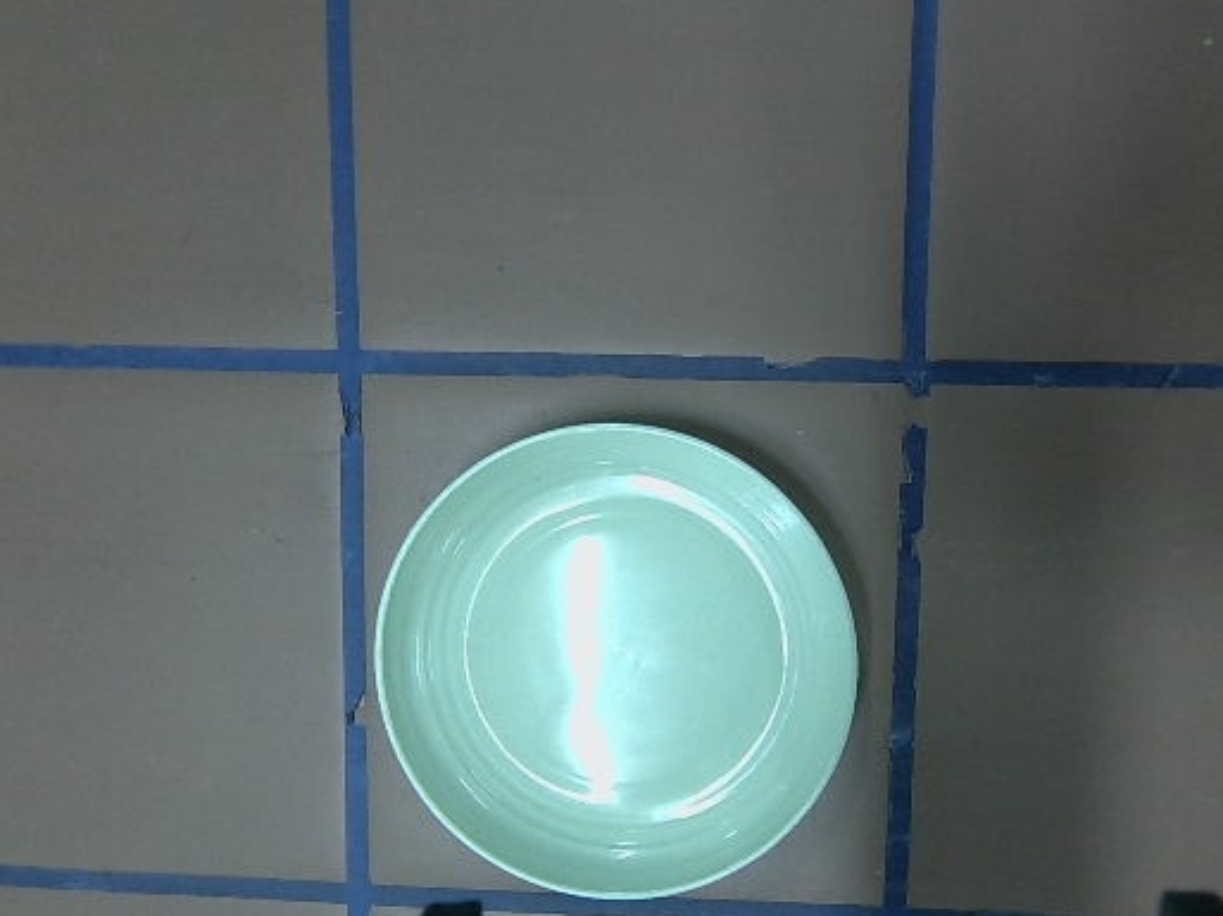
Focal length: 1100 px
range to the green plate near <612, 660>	48.6 centimeters
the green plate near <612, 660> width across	20.9 centimeters
